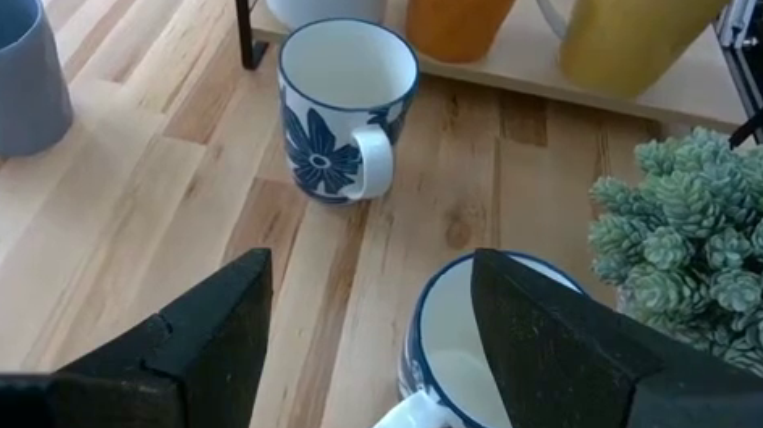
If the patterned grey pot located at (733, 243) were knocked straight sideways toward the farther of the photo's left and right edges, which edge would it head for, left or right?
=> left
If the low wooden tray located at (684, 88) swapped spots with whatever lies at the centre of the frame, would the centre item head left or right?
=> right
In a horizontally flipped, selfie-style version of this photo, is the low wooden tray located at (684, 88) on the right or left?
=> left
